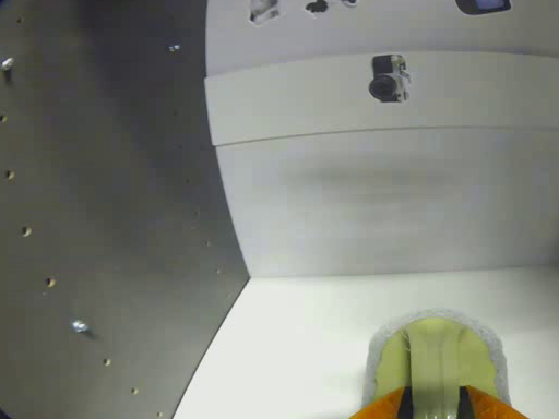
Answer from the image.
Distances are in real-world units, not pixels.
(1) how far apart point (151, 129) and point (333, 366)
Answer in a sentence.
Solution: My estimate is 23.3 centimeters.
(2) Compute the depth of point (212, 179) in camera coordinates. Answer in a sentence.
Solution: It's roughly 32.7 centimeters from the lens.
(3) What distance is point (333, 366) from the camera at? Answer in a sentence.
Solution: It's 23.1 centimeters away.
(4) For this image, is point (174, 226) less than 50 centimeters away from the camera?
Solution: Yes
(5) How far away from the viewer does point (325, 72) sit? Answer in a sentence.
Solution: It's roughly 27.3 centimeters from the lens.
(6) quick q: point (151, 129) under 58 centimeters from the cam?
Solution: Yes
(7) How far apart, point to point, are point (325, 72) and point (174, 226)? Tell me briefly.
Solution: Straight line: 17.8 centimeters.
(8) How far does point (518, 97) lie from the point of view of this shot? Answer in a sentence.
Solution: The depth is 22.5 centimeters.
